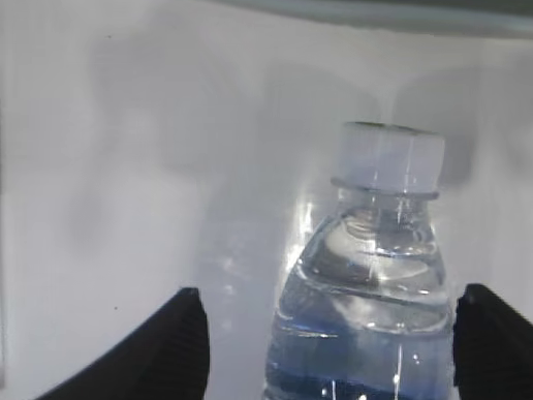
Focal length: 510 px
0.6in forward along the gripper axis — would that still leave it short of the bottle cap seen at column 392, row 157? Return a boolean. -> true
Should the end effector go left or right so it's aligned with the bottle cap seen at column 392, row 157? -> right
